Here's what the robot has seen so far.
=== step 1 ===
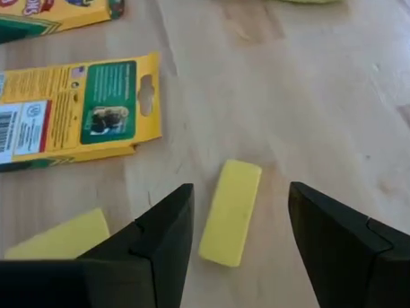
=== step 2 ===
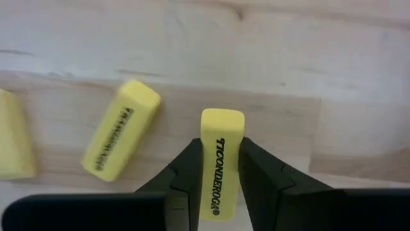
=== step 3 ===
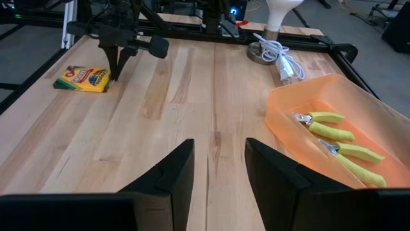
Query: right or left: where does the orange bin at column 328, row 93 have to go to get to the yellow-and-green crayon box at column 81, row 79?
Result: left
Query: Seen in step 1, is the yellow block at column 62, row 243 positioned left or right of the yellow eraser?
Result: left
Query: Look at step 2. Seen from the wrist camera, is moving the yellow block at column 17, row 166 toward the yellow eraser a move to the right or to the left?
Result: right
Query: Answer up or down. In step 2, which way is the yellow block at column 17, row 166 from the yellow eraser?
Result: down
